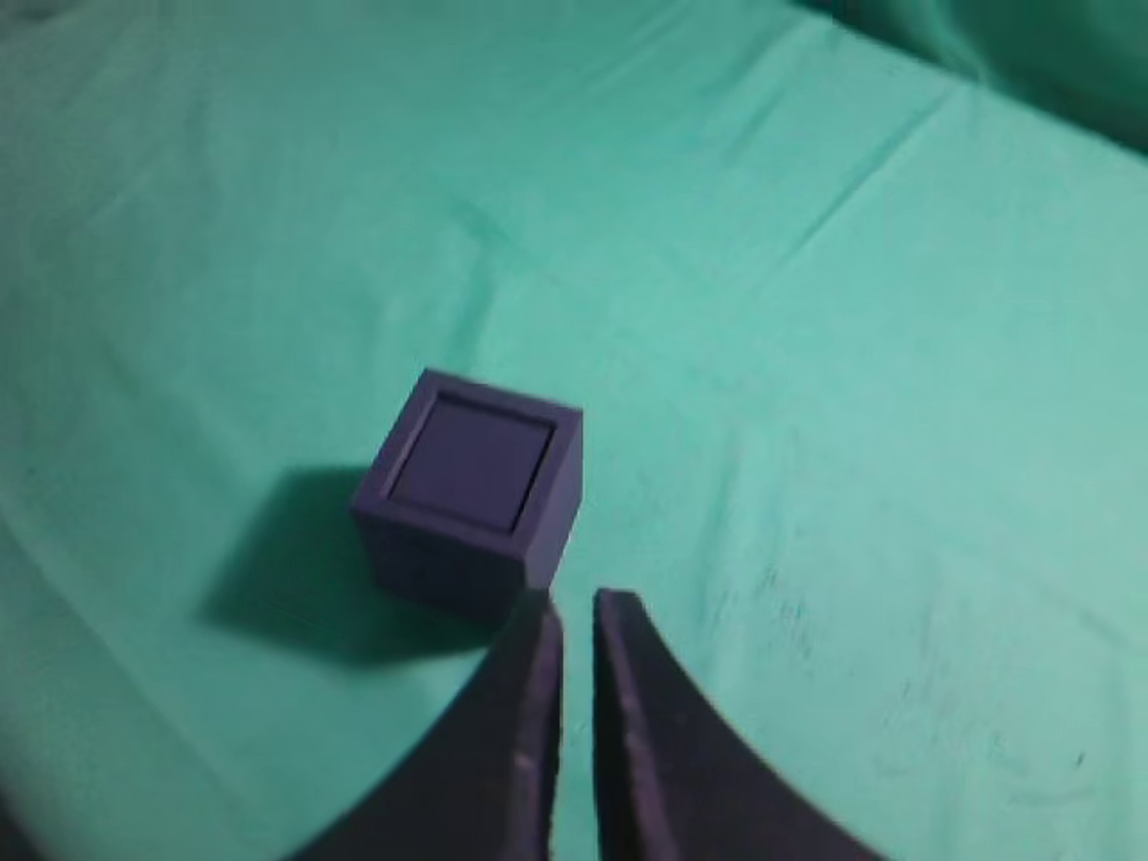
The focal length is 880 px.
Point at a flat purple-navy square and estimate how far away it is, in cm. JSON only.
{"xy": [469, 465], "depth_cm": 38.4}
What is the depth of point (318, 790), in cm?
37.7
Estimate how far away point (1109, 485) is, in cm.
47.1
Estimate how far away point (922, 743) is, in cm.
39.3
